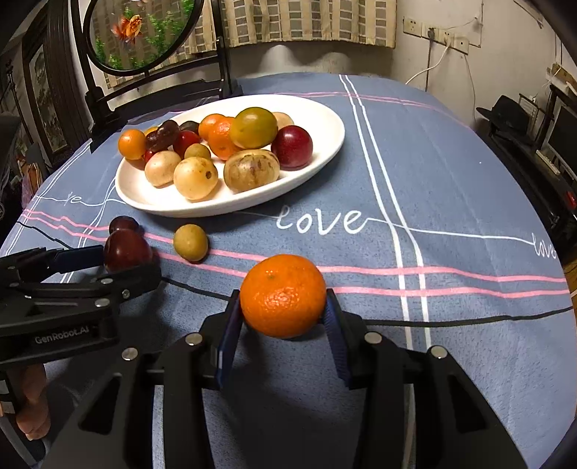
Estimate, in the real 3D scene, the distance from the spot at (x=242, y=77) to the spot at (x=444, y=148).

99.1 cm.

How much more depth does the spot at (x=177, y=272) have than the spot at (x=248, y=310)?

4.8 cm.

What is the distance between the camera and the spot at (x=444, y=148)?

21.4 cm.

How far is the spot at (x=242, y=77) from me, looking through this camera?

86.7 cm.

Estimate the distance that separates the spot at (x=325, y=243) and the spot at (x=248, y=310).

7.4 cm.

What's the distance between the spot at (x=154, y=320) and the spot at (x=134, y=342)?

2.3 cm.

From this vantage point, how far off is the spot at (x=154, y=320)?

12.5 cm.

